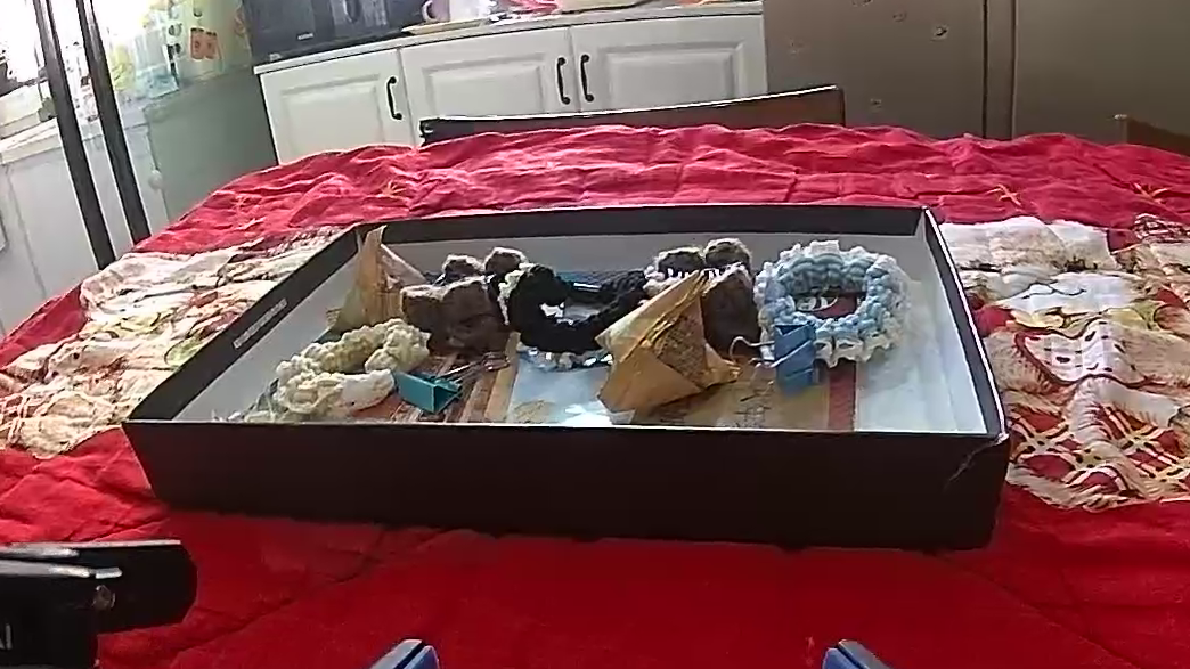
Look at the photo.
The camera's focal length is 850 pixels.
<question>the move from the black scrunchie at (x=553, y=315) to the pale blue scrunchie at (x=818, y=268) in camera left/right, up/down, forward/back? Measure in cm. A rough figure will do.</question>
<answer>Right 11 centimetres, up 2 centimetres, back 1 centimetre</answer>
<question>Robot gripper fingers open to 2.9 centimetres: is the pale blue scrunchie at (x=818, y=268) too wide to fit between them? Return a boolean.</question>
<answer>True</answer>
